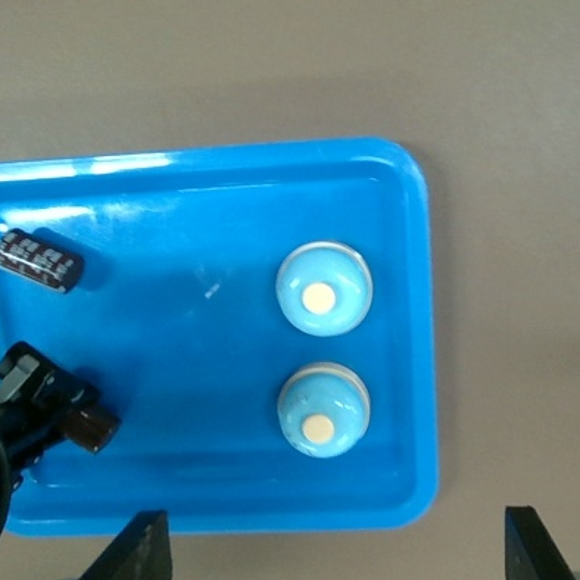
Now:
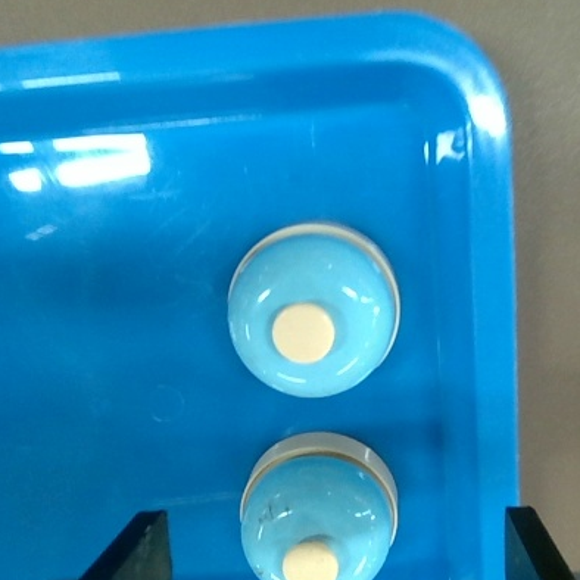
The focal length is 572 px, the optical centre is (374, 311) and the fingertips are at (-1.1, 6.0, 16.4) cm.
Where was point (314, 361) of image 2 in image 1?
[324, 314]
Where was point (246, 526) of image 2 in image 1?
[282, 409]
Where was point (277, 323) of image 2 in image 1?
[305, 293]
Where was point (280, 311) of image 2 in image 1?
[306, 287]
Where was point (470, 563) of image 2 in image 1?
[410, 443]
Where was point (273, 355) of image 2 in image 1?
[302, 310]
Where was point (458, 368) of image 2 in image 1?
[402, 325]
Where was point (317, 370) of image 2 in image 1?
[325, 319]
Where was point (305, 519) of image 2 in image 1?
[316, 405]
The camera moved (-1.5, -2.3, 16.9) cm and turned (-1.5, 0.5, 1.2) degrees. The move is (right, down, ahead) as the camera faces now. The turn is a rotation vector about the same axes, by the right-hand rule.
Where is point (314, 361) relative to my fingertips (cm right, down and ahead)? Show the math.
Match in image 1: (324, 314)
Lens distortion: small
With the camera's turn undone = (324, 314) rotated by (1.5, -0.5, -1.2) degrees = (319, 300)
Parallax in y = 300 - 361 = -61 px
Pixels from centre = 300 - 311 = -11 px
Depth = (focal length * move down - pixels from centre * move ahead) / parallax = (572 * (-2.3) - (-11) * 16.9) / (-61) = (-1315.6 - (-185.9)) / (-61) = -1129.7 / (-61) = 18.5 cm
Right of the camera = (x - centre x) * depth / focal length = (314 - 374) * 18.5 / 572 = -1.9 cm
Down from the camera = (y - centre y) * depth / focal length = (361 - 311) * 18.5 / 572 = 1.6 cm
From the fingertips = (right, down, depth) - fingertips = (-1.9, 1.6, 18.5) - (-1.1, 6.0, 16.4) = (-0.8, -4.4, 2.1) cm
If I closed now, would that point be between the fingertips? no
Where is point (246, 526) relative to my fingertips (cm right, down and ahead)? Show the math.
Match in image 1: (282, 409)
Lens distortion: small
With the camera's turn undone = (282, 409) rotated by (1.5, -0.5, -1.2) degrees = (279, 396)
Parallax in y = 396 - 526 = -130 px
Pixels from centre = 396 - 311 = 85 px
Depth = (focal length * move down - pixels from centre * move ahead) / parallax = (572 * (-2.3) - 85 * 16.9) / (-130) = (-1315.6 - 1436.5) / (-130) = -2752.1 / (-130) = 21.2 cm
Right of the camera = (x - centre x) * depth / focal length = (246 - 374) * 21.2 / 572 = -4.7 cm
Down from the camera = (y - centre y) * depth / focal length = (526 - 311) * 21.2 / 572 = 8.0 cm
From the fingertips = (right, down, depth) - fingertips = (-4.7, 8.0, 21.2) - (-1.1, 6.0, 16.4) = (-3.6, 2.0, 4.8) cm
If I closed now, would that point be between the fingertips? no
